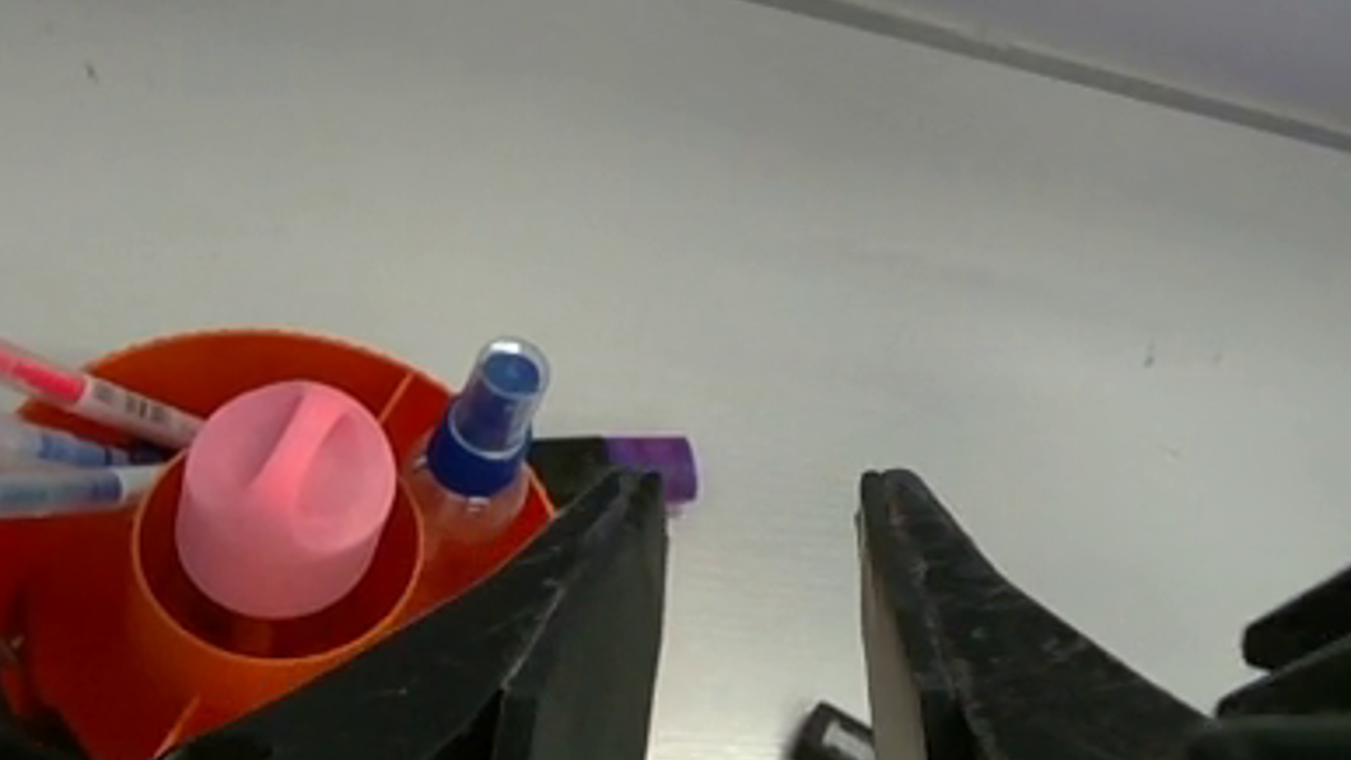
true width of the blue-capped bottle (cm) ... 2.2
